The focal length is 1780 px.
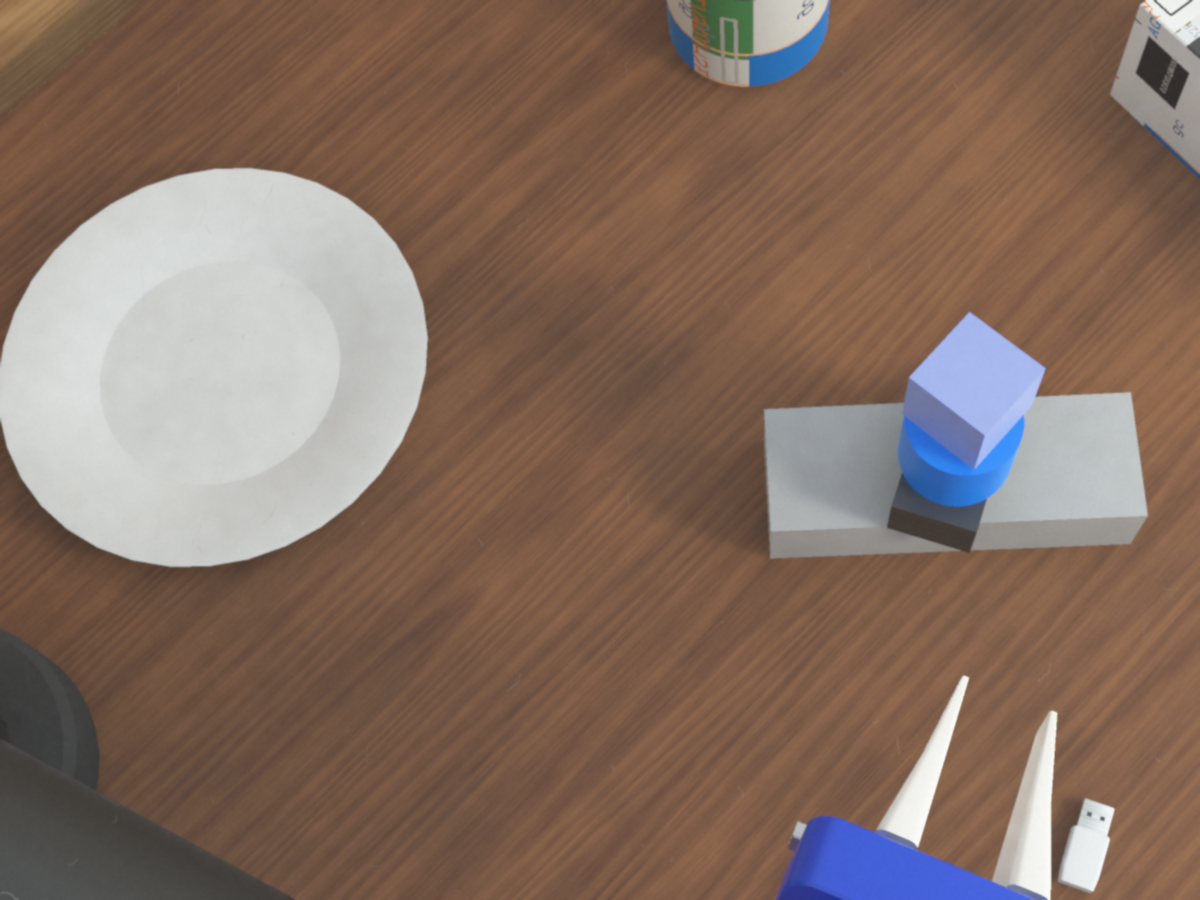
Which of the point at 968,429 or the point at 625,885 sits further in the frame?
the point at 625,885

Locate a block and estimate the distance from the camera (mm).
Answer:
[1034,507], 725 mm

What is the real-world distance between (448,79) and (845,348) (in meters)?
0.24

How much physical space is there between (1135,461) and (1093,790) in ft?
0.44

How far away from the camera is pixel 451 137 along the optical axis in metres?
0.85

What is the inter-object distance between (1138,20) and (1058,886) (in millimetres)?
370

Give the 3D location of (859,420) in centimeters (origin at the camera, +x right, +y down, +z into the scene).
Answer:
(10.8, -1.2, 74.5)

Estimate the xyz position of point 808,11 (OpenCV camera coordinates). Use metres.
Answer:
(0.094, -0.198, 0.806)

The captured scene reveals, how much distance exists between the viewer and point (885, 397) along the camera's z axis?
787mm

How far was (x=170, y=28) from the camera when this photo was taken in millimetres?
890

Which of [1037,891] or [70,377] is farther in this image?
[70,377]

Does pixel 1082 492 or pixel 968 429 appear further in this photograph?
pixel 1082 492

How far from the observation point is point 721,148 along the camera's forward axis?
0.84 meters

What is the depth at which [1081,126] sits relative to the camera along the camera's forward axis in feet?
2.72

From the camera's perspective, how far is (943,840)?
0.71 meters

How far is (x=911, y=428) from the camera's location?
26.66 inches

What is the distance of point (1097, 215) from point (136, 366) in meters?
0.44

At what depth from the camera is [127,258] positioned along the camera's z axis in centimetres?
83.2

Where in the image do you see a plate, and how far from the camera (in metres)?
[212, 367], 0.815 metres
